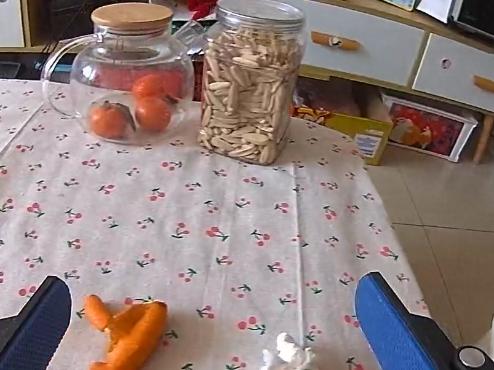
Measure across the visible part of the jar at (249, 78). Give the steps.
Real size ≈ 8.3 cm
Endpoints: (204, 70), (293, 87)
Size in pixels = √((293 - 204)² + (87 - 70)²) = 91 px
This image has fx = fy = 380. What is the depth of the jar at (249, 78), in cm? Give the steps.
Depth = focal length · real size / size in pixels = 380 · 8.3 / 91 = 34.7 cm
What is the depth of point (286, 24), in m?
0.31
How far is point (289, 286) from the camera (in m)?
0.27
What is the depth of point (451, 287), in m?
0.66
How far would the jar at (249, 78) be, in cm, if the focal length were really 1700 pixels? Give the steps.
Depth = focal length · real size / size in pixels = 1700 · 8.3 / 91 = 155.1 cm
